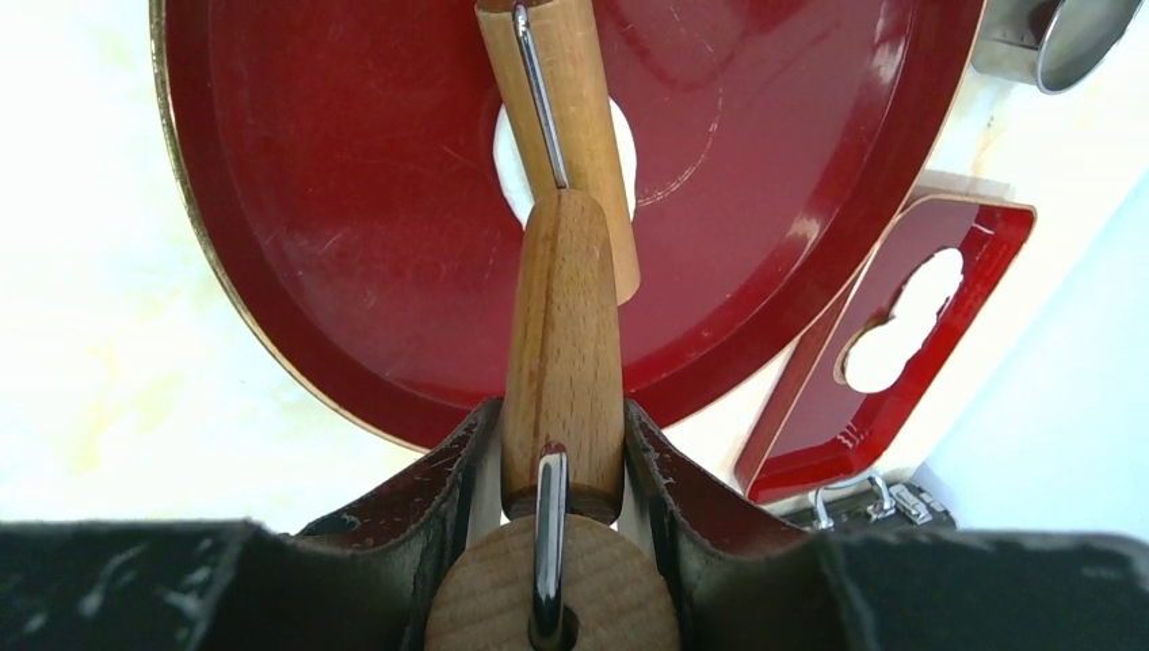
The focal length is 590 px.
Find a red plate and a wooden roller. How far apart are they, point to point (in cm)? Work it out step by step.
Red plate: at (783, 95), depth ≈ 24.6 cm
Wooden roller: at (564, 376), depth ≈ 12.5 cm
Gap across the image ≈ 14.1 cm
Depth gap = 24.6 - 12.5 = 12.1 cm
Total distance = √(gap across the image² + depth gap²) = √(14.1² + 12.1²) = 18.6 cm
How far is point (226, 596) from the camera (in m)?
0.031
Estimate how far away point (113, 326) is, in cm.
17.6
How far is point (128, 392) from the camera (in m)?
0.189
